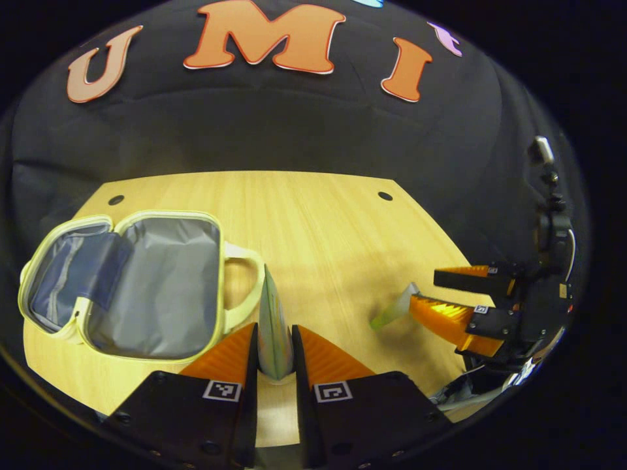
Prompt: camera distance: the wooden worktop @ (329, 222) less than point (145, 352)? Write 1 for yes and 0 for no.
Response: 0

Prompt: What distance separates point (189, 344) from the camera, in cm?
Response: 22.6 centimeters

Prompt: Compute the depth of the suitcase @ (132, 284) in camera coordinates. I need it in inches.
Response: 10.2 inches

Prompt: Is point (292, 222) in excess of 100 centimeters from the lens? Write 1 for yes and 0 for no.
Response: 0

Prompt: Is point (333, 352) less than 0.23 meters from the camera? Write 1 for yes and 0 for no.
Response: 1

